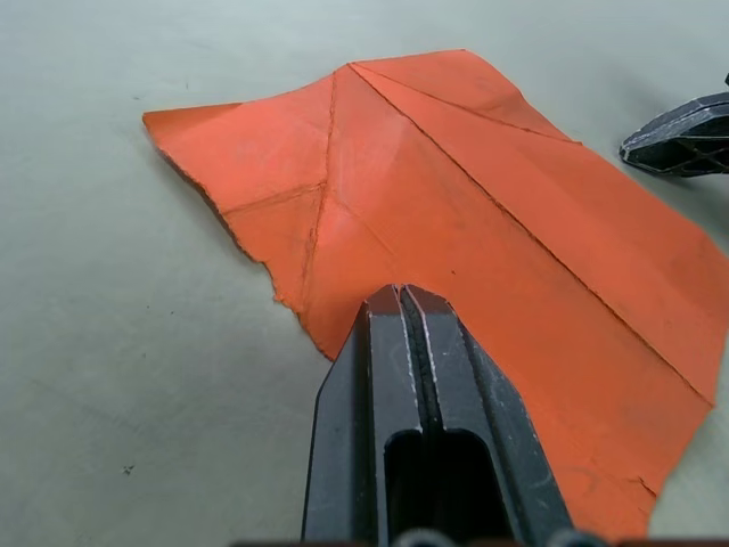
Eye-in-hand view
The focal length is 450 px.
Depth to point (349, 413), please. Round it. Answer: Point (349, 413) sits about 6 cm away.
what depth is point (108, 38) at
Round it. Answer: 13 cm, roughly.
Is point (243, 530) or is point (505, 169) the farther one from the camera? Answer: Point (505, 169) lies farther out.
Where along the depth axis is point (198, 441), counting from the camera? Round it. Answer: Somewhere near 8 cm.
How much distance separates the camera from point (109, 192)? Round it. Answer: Looks like 10 cm.
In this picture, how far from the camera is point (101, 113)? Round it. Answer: It's about 12 cm away.
